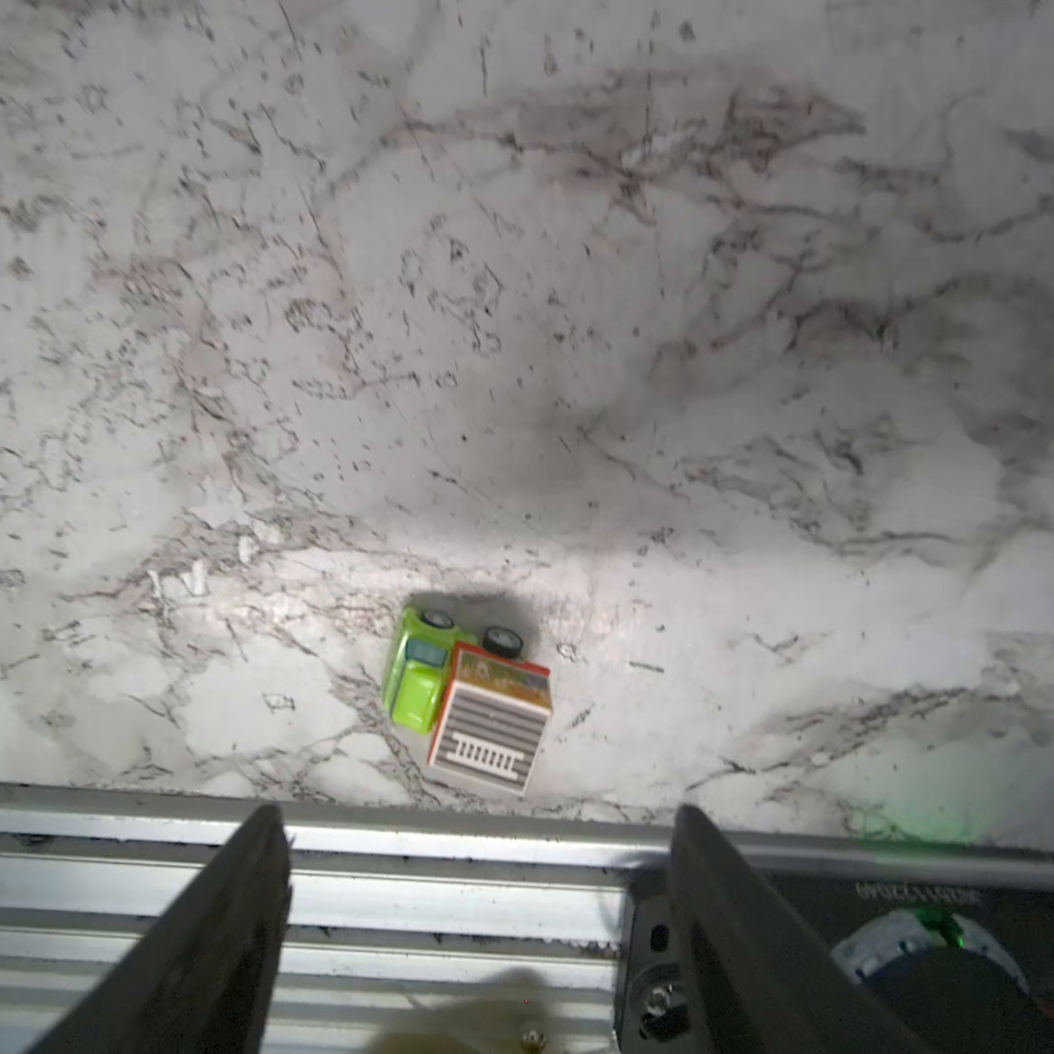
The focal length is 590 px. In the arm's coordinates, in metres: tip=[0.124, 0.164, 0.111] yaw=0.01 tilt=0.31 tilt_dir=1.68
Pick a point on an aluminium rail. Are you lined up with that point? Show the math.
Aluminium rail: pixel (32, 849)
Spot straight below the gripper: (488, 638)
Gap right in the picture ~ -0.163 m
Gap up in the picture ~ -0.081 m
Picture right, in the arm's axes = (cos(yaw), sin(yaw)) = (cos(0.01), sin(0.01)) = (1.000, 0.010)
Picture up, in the arm's axes = (-sin(yaw), cos(yaw)) = (-0.010, 1.000)
Move = gap right * picture right + gap up * picture up = -0.163 * (1.000, 0.010) + (-0.081) * (-0.010, 1.000) = (-0.162, -0.083) m
Target = tip + move = (0.124, 0.164) + (-0.162, -0.083) = (-0.038, 0.081) m
Distance to move = sqrt((-0.162)**2 + (-0.083)**2) = 0.182 m
Lined up (within 0.02 m)? 0.182 >= 0.02, so no
